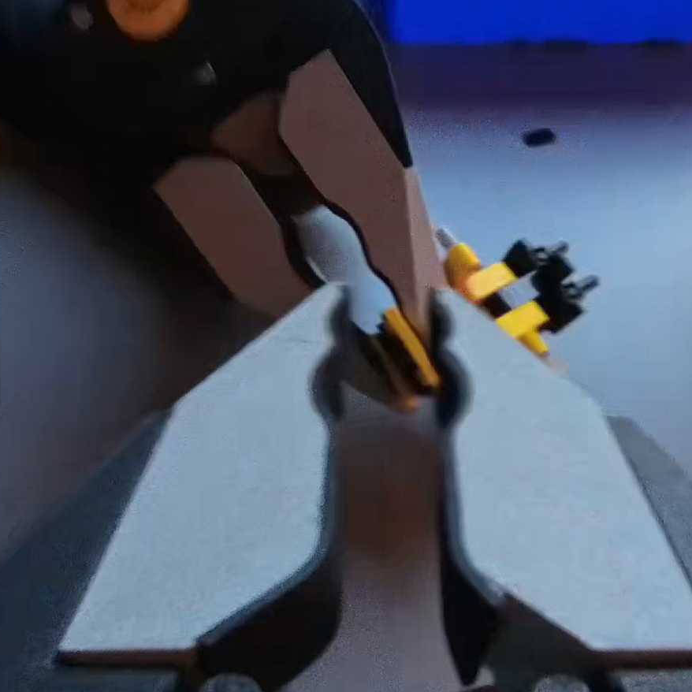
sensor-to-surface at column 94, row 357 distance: 0.258 metres
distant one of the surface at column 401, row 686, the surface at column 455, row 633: the surface at column 401, row 686
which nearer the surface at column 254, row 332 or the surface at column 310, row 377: the surface at column 310, row 377
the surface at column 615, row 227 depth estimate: 0.304 metres
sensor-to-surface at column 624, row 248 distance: 0.295 metres
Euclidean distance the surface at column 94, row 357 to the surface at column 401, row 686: 0.166 metres
